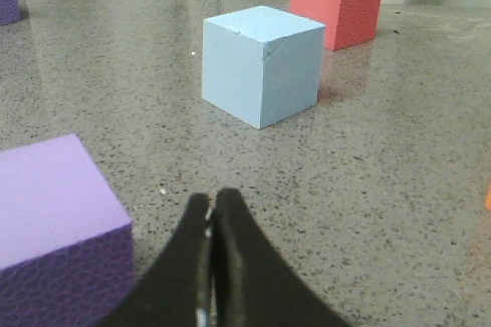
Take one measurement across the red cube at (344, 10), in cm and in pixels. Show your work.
Physical size ≈ 8.2 cm
Endpoints: (290, 2), (376, 16)
Apparent size = √((376 - 290)² + (16 - 2)²) = 87 px
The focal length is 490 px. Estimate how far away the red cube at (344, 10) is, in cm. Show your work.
Depth = focal length · physical size / apparent size = 490 · 8.2 / 87 = 46.2 cm
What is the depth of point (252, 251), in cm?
8.5
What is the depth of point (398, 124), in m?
0.33
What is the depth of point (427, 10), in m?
0.59
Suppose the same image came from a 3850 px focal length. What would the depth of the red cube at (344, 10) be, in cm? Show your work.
Depth = focal length · physical size / apparent size = 3850 · 8.2 / 87 = 362.9 cm
